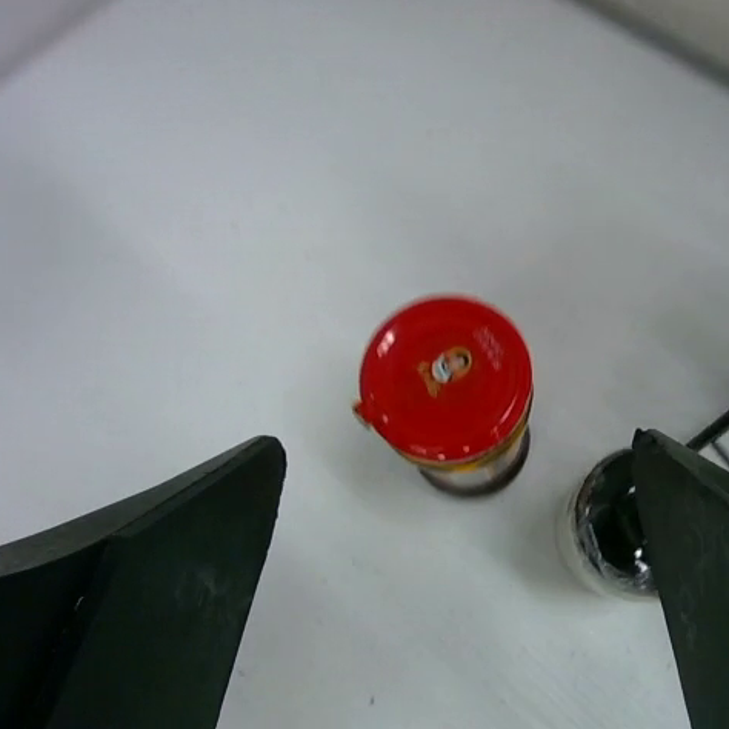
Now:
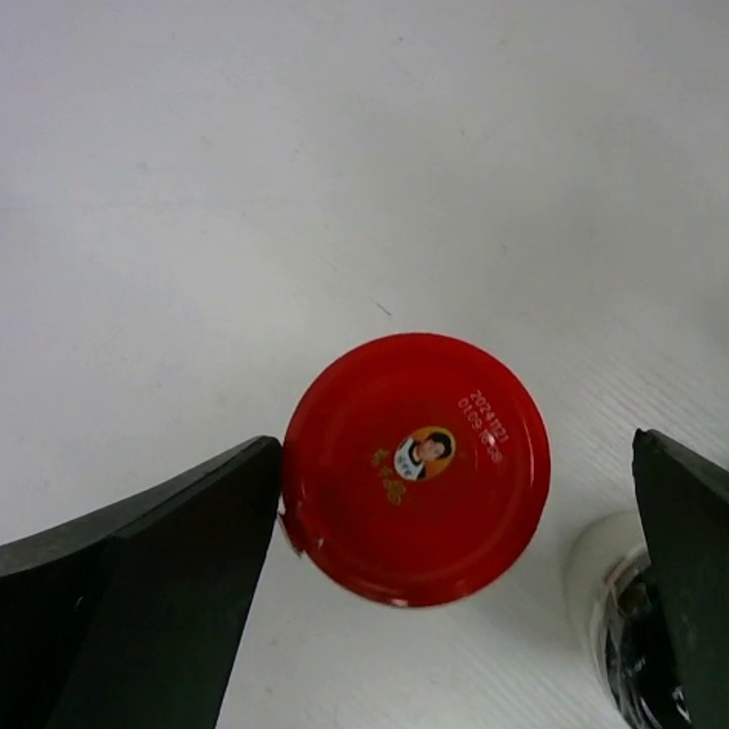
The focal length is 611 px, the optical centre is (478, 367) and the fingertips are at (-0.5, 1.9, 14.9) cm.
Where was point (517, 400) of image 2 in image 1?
[511, 334]
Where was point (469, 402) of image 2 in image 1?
[480, 333]
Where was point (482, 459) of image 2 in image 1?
[488, 367]
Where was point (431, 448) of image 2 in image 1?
[455, 361]
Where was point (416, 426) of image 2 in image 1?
[446, 347]
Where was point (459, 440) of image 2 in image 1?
[473, 356]
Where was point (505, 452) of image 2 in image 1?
[503, 363]
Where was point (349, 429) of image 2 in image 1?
[403, 352]
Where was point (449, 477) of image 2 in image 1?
[468, 379]
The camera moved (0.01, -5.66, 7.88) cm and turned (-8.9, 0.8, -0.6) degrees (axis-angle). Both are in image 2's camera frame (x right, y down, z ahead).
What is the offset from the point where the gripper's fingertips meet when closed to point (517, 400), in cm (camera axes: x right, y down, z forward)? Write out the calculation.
Match in image 1: (511, 334)
Lens distortion: small
Without the rotation = (511, 334) rotated by (8.9, -0.8, 0.6) degrees = (504, 238)
Parallax in y = 238 − 400 = -162 px
Pixels from centre = 238 − 367 = -129 px
Depth = (focal length × move down − pixels from centre × move ahead) ÷ parallax = (611 × (-5.66) − (-129) × 7.88) ÷ (-162) = (-3458.26 − (-1016.52)) ÷ (-162) = -2441.74 ÷ (-162) = 15.1 cm
Right of the camera = (x − centre x) × depth ÷ focal length = (517 − 478) × 15.1 ÷ 611 = 1.0 cm
Down from the camera = (y − centre y) × depth ÷ focal length = (400 − 367) × 15.1 ÷ 611 = 0.8 cm
Offset = (right, down, depth) − fingertips = (1.0, 0.8, 15.1) − (-0.5, 1.9, 14.9) = (1.5, -1.1, 0.2) cm
Between the fingers? maybe
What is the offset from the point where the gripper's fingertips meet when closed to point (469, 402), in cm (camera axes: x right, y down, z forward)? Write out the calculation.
Match in image 1: (480, 333)
Lens distortion: small
Without the rotation = (480, 333) rotated by (8.9, -0.8, 0.6) degrees = (472, 236)
Parallax in y = 236 − 402 = -166 px
Pixels from centre = 236 − 367 = -131 px
Depth = (focal length × move down − pixels from centre × move ahead) ÷ parallax = (611 × (-5.66) − (-131) × 7.88) ÷ (-166) = (-3458.26 − (-1032.28)) ÷ (-166) = -2425.98 ÷ (-166) = 14.6 cm
Right of the camera = (x − centre x) × depth ÷ focal length = (469 − 478) × 14.6 ÷ 611 = -0.2 cm
Down from the camera = (y − centre y) × depth ÷ focal length = (402 − 367) × 14.6 ÷ 611 = 0.8 cm
Offset = (right, down, depth) − fingertips = (-0.2, 0.8, 14.6) − (-0.5, 1.9, 14.9) = (0.3, -1.1, -0.3) cm
Between the fingers? maybe
